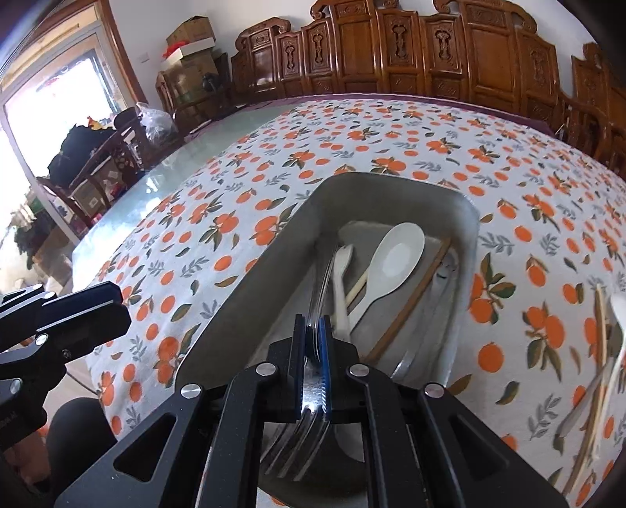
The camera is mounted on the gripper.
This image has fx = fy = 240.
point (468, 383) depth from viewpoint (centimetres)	12
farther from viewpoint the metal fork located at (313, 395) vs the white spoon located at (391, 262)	white spoon
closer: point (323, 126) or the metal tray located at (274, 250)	metal tray located at (274, 250)
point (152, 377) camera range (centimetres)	17
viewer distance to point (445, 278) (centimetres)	16
